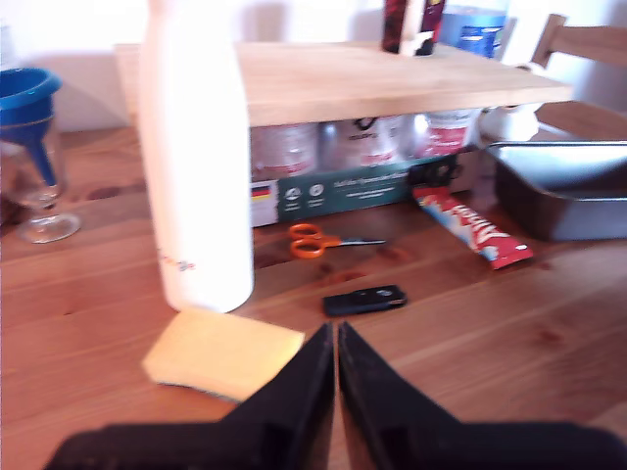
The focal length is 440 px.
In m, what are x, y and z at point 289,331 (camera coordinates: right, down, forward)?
(-0.024, 0.061, 0.306)

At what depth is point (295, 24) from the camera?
738 mm

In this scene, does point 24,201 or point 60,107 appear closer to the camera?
point 24,201

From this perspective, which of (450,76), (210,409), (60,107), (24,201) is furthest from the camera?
(60,107)

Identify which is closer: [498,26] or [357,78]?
[357,78]

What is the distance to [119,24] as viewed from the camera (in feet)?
2.077

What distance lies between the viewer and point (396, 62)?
1.772 ft

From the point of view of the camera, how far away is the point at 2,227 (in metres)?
0.433

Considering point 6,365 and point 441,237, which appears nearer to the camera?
point 6,365

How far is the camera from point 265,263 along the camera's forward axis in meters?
0.412

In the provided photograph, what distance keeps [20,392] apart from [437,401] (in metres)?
0.267

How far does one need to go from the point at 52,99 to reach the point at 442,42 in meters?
0.559

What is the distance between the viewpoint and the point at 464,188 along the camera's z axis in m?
0.564

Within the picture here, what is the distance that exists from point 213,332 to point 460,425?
26.0 cm

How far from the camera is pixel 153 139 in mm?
271

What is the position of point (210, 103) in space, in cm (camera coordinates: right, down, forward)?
(-6.9, -8.5, 26.7)

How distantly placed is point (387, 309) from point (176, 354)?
0.557 feet

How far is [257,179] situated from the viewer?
17.33 inches

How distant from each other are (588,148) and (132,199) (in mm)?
546

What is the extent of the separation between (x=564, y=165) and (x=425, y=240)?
233mm

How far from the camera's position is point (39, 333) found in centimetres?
32.3

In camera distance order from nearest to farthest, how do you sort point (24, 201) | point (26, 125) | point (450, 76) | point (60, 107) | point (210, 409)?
point (210, 409)
point (26, 125)
point (24, 201)
point (450, 76)
point (60, 107)

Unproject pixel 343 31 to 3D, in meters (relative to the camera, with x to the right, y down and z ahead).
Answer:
(0.033, -0.374, 0.782)
